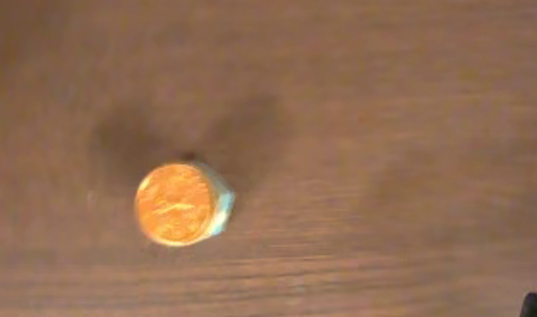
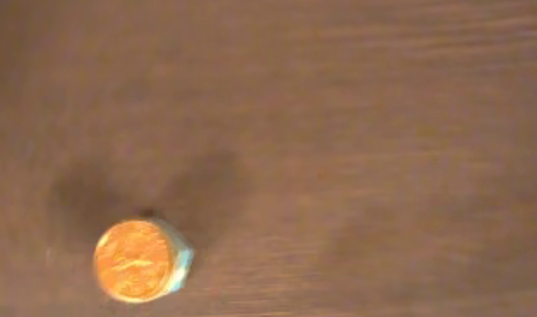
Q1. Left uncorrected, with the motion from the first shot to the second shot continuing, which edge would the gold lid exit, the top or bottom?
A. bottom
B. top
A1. A

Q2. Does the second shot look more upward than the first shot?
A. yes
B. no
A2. A

